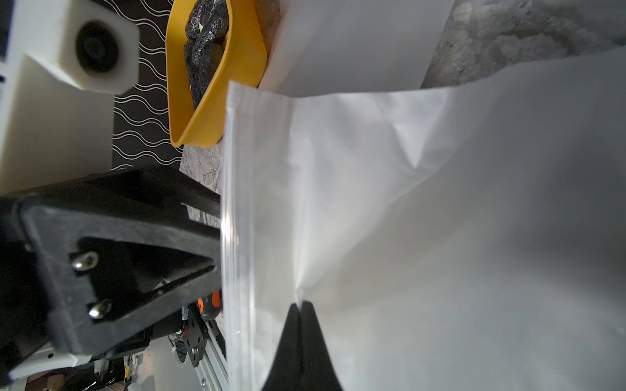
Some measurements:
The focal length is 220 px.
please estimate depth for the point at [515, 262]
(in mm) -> ~131 mm
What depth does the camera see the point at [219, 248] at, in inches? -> ~4.1 in
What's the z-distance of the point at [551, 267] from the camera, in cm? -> ~12.0 cm
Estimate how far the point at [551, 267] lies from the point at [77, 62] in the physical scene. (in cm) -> ~25.0 cm
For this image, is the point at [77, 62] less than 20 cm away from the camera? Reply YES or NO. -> YES
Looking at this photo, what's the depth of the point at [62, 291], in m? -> ~0.092 m
